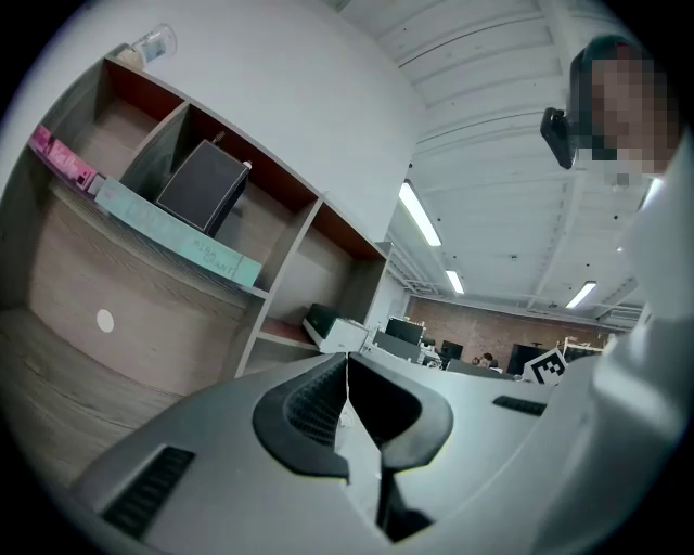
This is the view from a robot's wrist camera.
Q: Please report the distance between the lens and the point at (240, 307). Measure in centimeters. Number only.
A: 33.5
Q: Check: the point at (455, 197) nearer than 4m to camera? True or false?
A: True.
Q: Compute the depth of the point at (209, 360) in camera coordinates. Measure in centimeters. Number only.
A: 29.1
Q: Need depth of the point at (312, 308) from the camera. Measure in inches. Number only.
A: 16.3
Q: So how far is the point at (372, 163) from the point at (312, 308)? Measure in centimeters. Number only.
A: 58.3
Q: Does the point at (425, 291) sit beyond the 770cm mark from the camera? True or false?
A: False.
